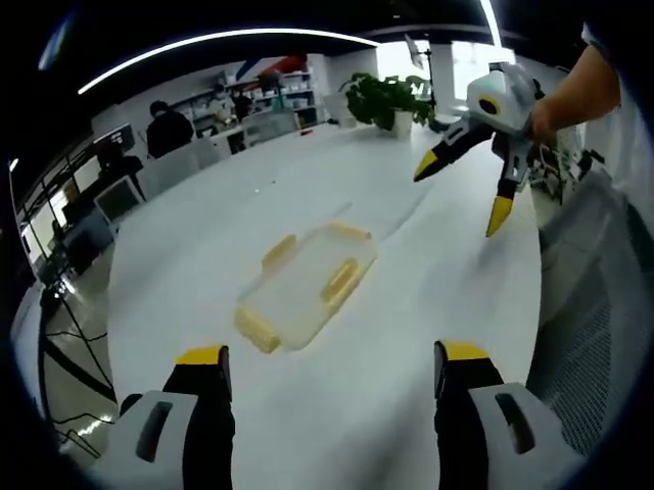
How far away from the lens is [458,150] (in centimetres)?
22.8

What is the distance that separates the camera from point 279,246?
0.867ft

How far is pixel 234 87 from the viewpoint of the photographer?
3.57 meters

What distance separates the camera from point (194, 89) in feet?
10.06

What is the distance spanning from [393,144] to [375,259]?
575 mm

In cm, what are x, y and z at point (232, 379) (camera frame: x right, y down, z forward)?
(-9.8, 13.1, 16.7)

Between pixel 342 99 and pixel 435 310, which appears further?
pixel 342 99

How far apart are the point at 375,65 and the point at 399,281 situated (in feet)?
19.79

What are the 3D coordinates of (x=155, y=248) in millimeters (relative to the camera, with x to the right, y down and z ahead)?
(-397, 6, 370)

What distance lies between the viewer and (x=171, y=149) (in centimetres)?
166.3

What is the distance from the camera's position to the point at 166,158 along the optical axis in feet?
2.38

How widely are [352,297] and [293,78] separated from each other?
19.145 ft

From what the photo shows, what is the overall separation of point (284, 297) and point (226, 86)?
5.43 m

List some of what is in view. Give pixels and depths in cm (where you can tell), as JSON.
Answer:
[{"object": "yellow latches", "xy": [340, 282], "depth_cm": 22.0}, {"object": "white counter", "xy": [388, 337], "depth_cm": 19.0}, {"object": "potted plant", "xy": [385, 99], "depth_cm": 63.8}, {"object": "clear container", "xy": [307, 288]}]

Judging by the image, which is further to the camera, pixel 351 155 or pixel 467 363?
pixel 351 155

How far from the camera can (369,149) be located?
2.134ft

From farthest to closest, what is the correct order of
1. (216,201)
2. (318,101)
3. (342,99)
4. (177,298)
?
(318,101) → (342,99) → (216,201) → (177,298)

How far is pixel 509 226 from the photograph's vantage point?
28.6 cm
